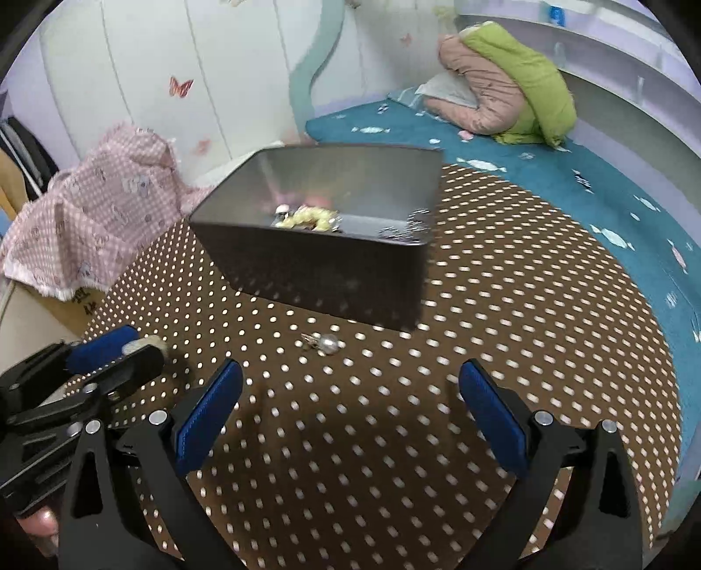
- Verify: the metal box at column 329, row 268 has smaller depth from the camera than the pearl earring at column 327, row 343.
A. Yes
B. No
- A
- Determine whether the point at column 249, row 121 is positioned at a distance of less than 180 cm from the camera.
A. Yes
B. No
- A
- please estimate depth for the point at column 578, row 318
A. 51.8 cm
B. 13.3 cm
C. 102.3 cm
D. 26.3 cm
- B
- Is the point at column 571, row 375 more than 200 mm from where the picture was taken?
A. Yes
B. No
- B
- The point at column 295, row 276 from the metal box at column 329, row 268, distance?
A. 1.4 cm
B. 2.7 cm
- B
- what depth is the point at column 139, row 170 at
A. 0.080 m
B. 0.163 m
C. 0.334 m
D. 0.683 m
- D
